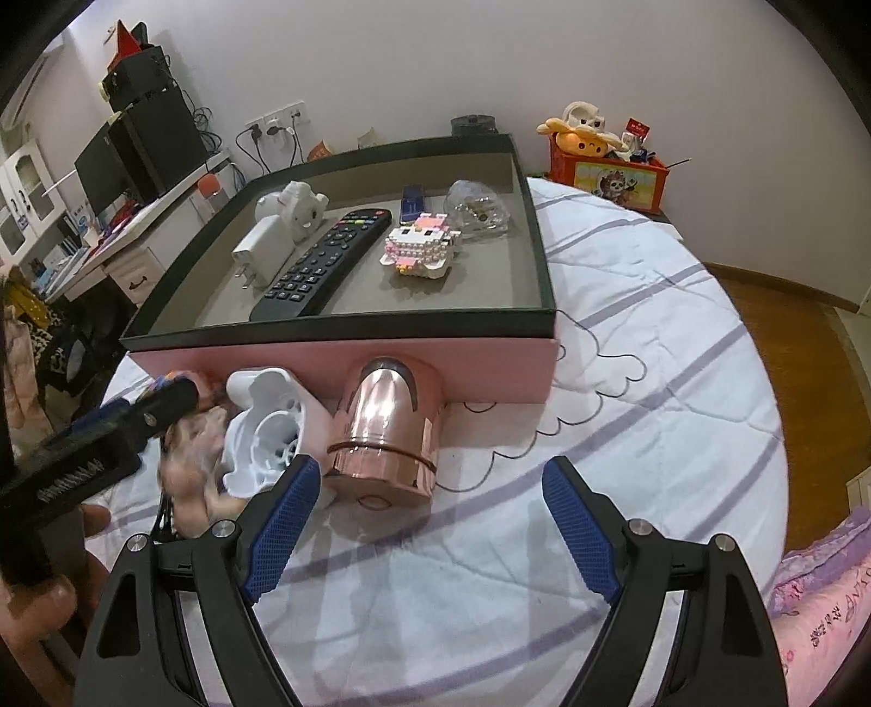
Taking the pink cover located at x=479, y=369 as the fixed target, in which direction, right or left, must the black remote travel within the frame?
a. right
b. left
a
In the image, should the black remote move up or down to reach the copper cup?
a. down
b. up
a
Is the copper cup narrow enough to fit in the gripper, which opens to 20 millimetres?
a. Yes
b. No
b
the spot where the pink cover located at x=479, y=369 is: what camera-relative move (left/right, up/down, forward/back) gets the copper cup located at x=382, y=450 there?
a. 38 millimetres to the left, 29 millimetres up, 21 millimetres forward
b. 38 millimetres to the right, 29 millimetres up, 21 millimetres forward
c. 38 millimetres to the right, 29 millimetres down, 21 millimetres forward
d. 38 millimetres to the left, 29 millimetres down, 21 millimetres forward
b
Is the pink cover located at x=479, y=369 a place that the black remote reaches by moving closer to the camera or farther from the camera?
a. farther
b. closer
b
